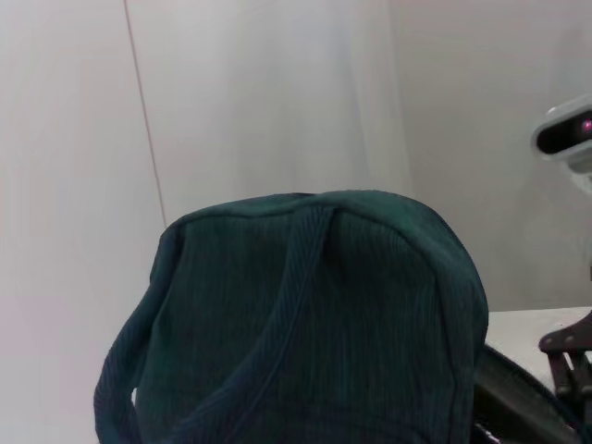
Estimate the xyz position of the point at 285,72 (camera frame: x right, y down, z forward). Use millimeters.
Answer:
(-8, -260, 963)

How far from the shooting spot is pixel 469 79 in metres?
1.543

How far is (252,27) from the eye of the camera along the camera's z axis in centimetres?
87.9

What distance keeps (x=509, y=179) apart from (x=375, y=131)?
1.419 ft

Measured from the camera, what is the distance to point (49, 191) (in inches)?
20.11

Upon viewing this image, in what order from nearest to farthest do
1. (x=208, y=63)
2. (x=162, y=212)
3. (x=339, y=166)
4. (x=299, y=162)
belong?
(x=162, y=212) < (x=208, y=63) < (x=299, y=162) < (x=339, y=166)

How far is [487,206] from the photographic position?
5.099 ft

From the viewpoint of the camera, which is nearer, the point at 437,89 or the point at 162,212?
the point at 162,212

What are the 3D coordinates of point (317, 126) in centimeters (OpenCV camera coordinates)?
(5.2, -18.6, 106.0)

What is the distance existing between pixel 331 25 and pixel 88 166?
0.778 meters

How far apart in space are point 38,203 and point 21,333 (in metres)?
0.112

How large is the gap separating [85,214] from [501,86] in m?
1.286

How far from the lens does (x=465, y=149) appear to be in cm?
156.1

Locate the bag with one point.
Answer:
(305, 314)

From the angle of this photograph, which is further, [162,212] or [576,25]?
[576,25]

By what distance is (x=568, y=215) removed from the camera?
1487 mm

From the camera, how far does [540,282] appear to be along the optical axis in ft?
5.006

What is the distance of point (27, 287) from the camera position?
1.580 feet
